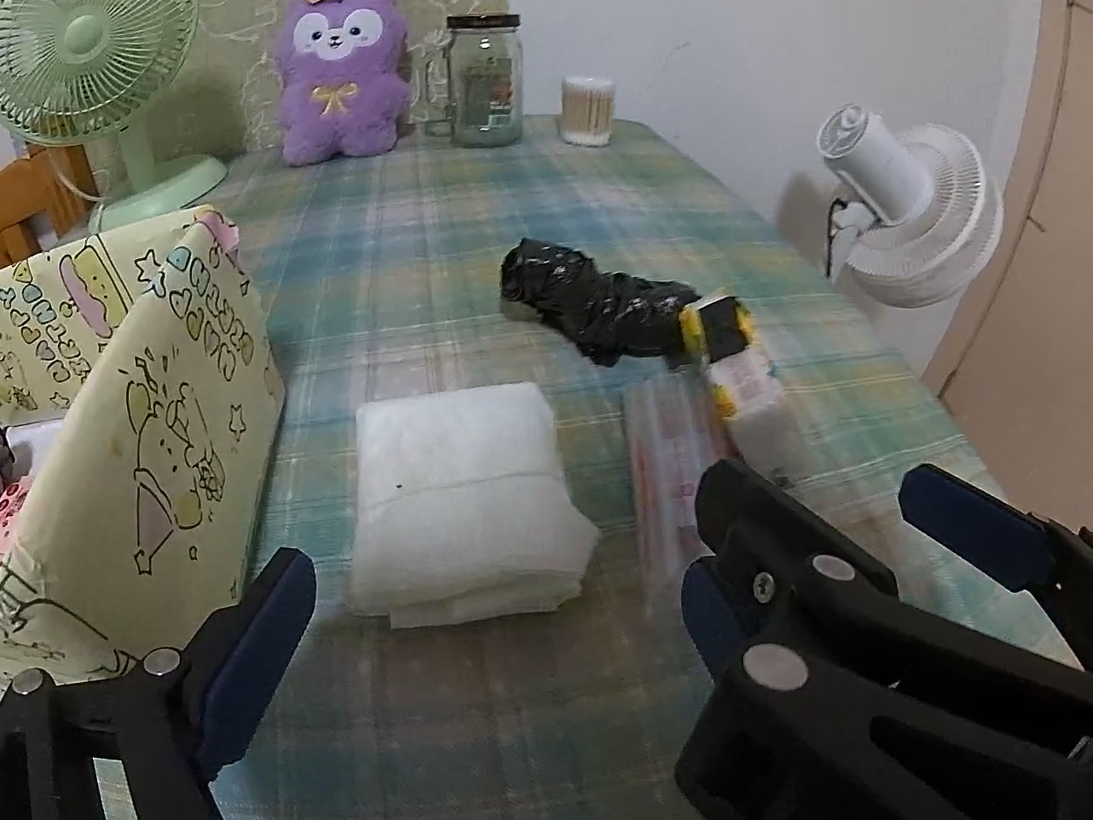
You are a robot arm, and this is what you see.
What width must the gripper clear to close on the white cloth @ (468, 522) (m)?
0.066 m.

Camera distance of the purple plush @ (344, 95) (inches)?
16.9 in.

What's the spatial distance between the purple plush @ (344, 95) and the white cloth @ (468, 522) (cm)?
46.2 cm.

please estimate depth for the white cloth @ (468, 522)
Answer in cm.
15.1 cm.

